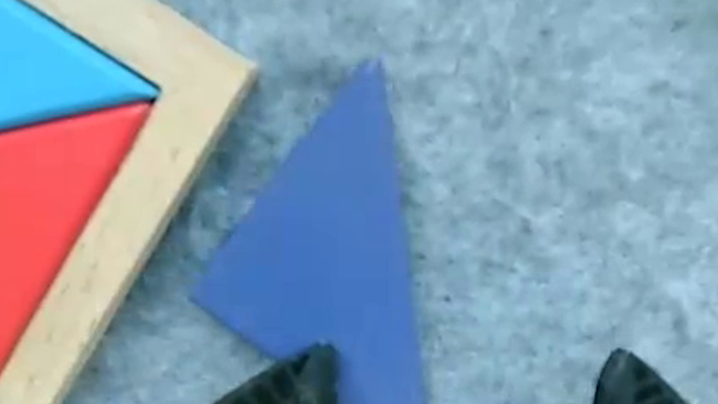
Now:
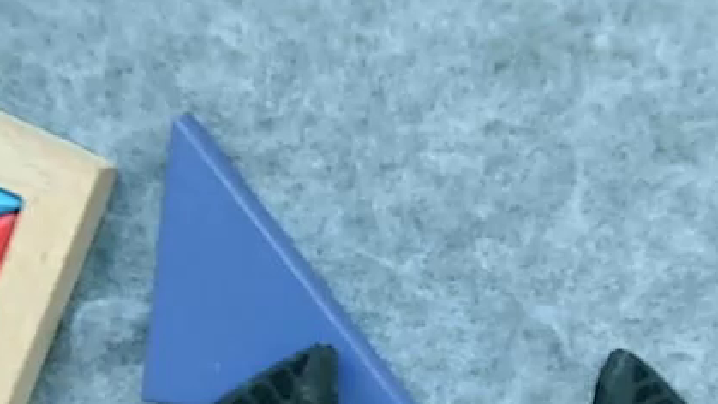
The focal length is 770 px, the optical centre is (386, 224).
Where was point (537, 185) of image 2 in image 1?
[690, 155]
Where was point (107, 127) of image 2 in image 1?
[250, 24]
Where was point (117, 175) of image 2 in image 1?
[257, 78]
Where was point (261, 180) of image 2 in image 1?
[406, 106]
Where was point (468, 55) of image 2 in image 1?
[649, 8]
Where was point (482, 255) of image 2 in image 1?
[620, 220]
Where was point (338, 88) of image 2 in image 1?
[505, 20]
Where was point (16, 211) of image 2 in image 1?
[152, 100]
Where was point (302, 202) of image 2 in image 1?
[444, 137]
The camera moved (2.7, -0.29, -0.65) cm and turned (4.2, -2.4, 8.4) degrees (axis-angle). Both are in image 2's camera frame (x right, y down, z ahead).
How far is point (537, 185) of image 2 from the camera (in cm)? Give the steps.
Match in image 1: (690, 155)
Lens distortion: small
Without the rotation = (690, 155) rotated by (-4.2, 2.4, -8.4) degrees = (716, 164)
Parallax in x = 716 - 537 = 179 px
Pixels from centre = 716 - 386 = 330 px
Depth = (focal length · move right - pixels from centre · move ahead) / parallax = (770 · 2.7 - 330 · (-0.65)) / 179 = (2079 - (-214.5)) / 179 = 2293.5 / 179 = 12.8 cm
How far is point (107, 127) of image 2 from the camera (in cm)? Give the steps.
Match in image 1: (250, 24)
Lens distortion: small
Without the rotation = (250, 24) rotated by (-4.2, 2.4, -8.4) degrees = (262, 103)
Parallax in x = 262 - 107 = 155 px
Pixels from centre = 262 - 386 = -124 px
Depth = (focal length · move right - pixels from centre · move ahead) / parallax = (770 · 2.7 - (-124) · (-0.65)) / 155 = (2079 - 80.6) / 155 = 1998.4 / 155 = 12.9 cm
